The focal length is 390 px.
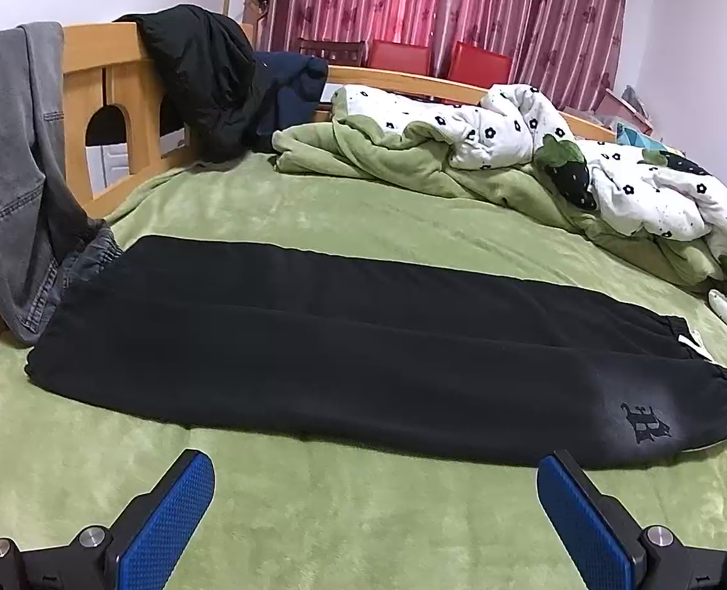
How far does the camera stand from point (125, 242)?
0.558 metres

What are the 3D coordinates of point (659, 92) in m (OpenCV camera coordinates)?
(1.836, -1.378, 1.677)

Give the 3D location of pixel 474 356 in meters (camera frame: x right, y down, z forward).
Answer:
(0.116, 0.063, 0.391)

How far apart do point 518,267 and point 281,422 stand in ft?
1.587

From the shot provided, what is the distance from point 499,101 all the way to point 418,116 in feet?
0.658

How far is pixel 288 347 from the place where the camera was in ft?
1.232

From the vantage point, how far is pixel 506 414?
33.5cm

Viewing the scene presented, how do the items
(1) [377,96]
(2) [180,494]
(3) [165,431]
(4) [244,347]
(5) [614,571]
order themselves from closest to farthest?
(5) [614,571] < (2) [180,494] < (3) [165,431] < (4) [244,347] < (1) [377,96]

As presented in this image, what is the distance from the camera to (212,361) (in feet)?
1.153

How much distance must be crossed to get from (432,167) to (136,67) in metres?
0.683

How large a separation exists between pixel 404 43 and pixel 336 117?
1.577 meters

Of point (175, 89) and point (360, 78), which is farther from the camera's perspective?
point (360, 78)

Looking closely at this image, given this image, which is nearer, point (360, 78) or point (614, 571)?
point (614, 571)

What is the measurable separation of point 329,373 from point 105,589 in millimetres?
314

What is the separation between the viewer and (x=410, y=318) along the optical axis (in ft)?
1.517

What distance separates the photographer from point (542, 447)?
1.013ft

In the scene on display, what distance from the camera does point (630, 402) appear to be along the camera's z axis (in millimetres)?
355

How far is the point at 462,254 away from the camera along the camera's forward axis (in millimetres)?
630

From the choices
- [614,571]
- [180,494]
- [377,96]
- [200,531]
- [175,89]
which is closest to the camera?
[614,571]

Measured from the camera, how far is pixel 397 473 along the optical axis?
28.9 cm

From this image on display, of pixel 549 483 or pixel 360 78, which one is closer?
pixel 549 483

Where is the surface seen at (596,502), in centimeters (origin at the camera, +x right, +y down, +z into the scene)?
(5.7, 4.9, 7.2)

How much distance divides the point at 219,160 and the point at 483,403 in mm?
869
